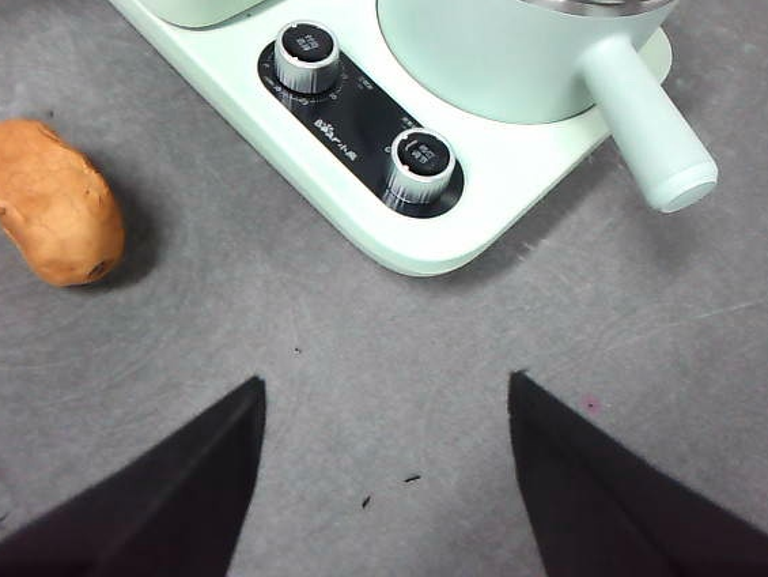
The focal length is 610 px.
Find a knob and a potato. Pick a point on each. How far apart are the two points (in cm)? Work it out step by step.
Knob: pixel (307, 46), depth: about 31.4 cm
Potato: pixel (38, 185), depth: about 28.8 cm
Difference across the image: about 14.3 cm
Depth difference = 31.4 - 28.8 = 2.6 cm
Total distance = sqrt(difference across the image^2 + depth difference^2) = sqrt(14.3^2 + 2.6^2) = 14.5 cm
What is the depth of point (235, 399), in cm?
10.9
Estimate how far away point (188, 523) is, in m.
0.086
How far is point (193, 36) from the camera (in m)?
0.330
